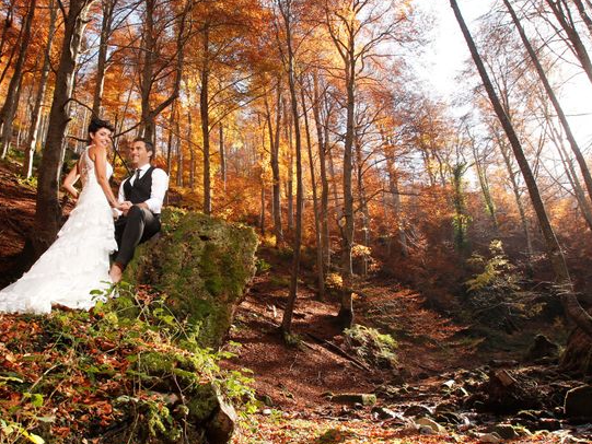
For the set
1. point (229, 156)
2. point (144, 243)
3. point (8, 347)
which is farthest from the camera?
point (229, 156)

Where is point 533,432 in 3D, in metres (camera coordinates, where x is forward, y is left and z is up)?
(5.84, -3.49, -3.10)

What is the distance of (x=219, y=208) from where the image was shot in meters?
16.8

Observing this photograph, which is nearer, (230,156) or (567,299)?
(567,299)

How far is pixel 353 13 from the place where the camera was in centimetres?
1345

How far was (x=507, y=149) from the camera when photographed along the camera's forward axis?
25224mm

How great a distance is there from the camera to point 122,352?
2518 millimetres

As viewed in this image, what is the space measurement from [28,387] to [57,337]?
622 millimetres

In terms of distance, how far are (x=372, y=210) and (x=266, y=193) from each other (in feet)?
25.6

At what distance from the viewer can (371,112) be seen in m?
15.7

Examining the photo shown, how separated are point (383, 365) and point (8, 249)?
403 inches

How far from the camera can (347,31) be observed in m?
13.9

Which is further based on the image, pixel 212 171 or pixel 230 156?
pixel 230 156

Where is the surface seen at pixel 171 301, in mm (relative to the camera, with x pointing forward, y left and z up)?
(4350, 1418, -902)

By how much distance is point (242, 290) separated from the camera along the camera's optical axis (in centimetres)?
517

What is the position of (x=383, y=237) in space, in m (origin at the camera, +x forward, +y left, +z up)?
(25.46, -5.63, -1.04)

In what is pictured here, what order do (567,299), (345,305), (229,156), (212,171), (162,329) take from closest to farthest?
(162,329) → (567,299) → (345,305) → (212,171) → (229,156)

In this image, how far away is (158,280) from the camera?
180 inches

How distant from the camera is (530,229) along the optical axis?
2872cm

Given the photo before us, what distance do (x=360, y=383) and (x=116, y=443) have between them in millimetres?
9051

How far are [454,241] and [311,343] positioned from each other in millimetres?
17668

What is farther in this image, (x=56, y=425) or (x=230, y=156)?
(x=230, y=156)

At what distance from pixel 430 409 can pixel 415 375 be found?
4.52 meters
